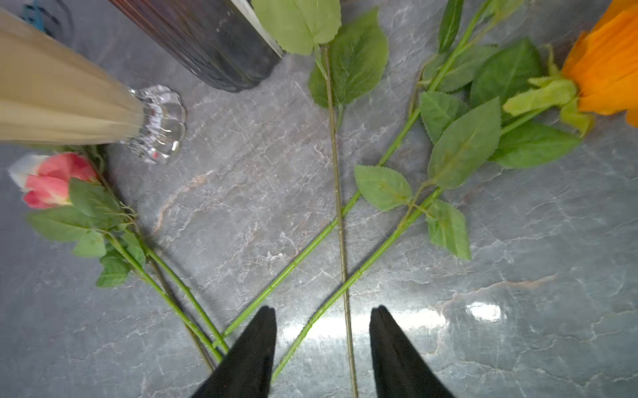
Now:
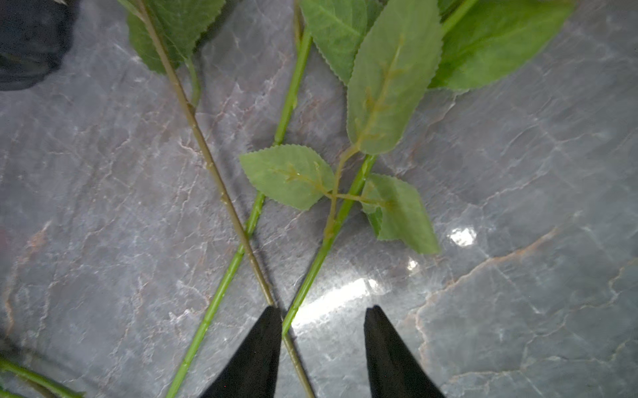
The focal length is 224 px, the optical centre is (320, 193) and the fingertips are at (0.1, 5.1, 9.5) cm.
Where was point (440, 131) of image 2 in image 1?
[488, 187]
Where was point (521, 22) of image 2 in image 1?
[550, 139]
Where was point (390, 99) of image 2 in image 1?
[461, 160]
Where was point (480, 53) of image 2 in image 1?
[521, 149]
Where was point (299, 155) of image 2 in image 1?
[391, 176]
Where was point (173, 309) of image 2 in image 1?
[272, 250]
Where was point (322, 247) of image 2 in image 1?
[390, 237]
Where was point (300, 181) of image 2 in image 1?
[387, 191]
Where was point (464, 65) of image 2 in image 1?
[510, 153]
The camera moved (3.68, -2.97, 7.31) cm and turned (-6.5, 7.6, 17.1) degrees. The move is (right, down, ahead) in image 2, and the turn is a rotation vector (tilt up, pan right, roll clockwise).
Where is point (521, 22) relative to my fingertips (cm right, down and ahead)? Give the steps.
In image 1: (550, 139)
Lens distortion: small
Corrected for the turn = (550, 139) rotated by (6.5, -7.6, -17.1) degrees = (479, 61)
Shift in x = 479 − 521 = -42 px
Pixels from centre = 479 − 320 = 159 px
Depth = (focal length × move right − pixels from centre × move ahead) ÷ shift = (224 × 3.68 − 159 × 7.31) ÷ (-42) = (824.32 − 1162.29) ÷ (-42) = -337.97 ÷ (-42) = 8.0 cm
Right of the camera ≈ 7.2 cm
Down from the camera ≈ -5.7 cm
From the fingertips = (right, down, depth) − fingertips = (7.2, -5.7, 8.0) − (0.1, 5.1, 9.5) = (7.1, -10.8, -1.5) cm
If I closed now, would that point be between the fingertips? no
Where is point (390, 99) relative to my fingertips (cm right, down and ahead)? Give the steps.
In image 1: (461, 160)
Lens distortion: small, but non-square pixels can throw off triangulation
Estimated depth ≈ 8.9 cm
Right of the camera ≈ 2.8 cm
Down from the camera ≈ -3.5 cm
From the fingertips = (right, down, depth) − fingertips = (2.8, -3.5, 8.9) − (0.1, 5.1, 9.5) = (2.7, -8.6, -0.6) cm
If I closed now, would that point be between the fingertips? no
